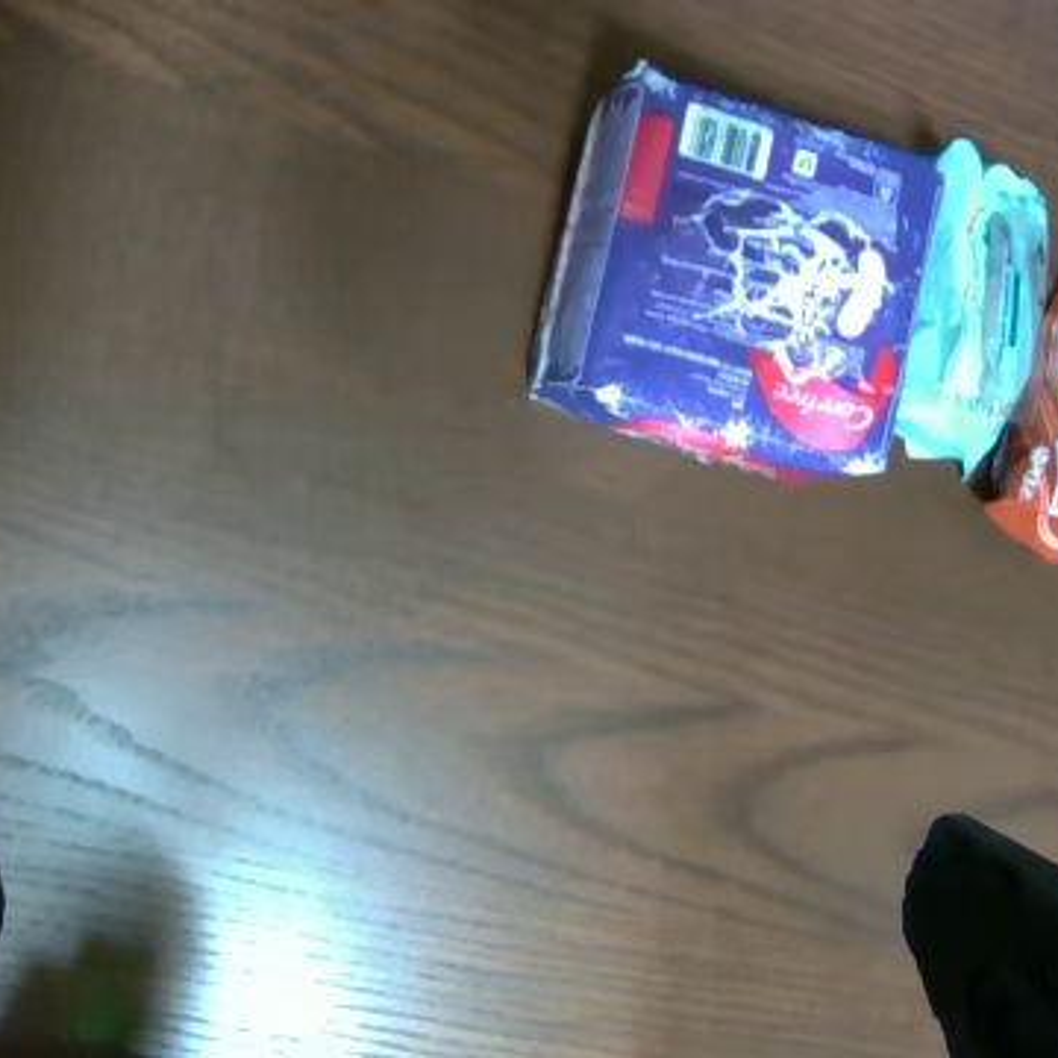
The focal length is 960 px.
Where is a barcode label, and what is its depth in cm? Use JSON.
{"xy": [721, 142], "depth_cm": 32.8}
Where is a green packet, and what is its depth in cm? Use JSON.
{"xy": [983, 289], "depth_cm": 36.9}
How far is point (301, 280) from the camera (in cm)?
36.3
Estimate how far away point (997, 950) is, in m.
0.081
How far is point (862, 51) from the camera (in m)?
0.397
